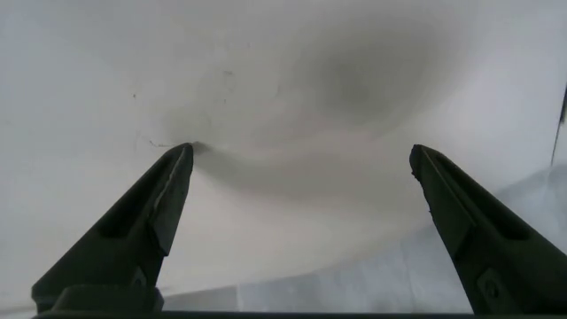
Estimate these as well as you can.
distance camera the point at (395, 301)
Use centimetres. It's about 62.5 cm away.
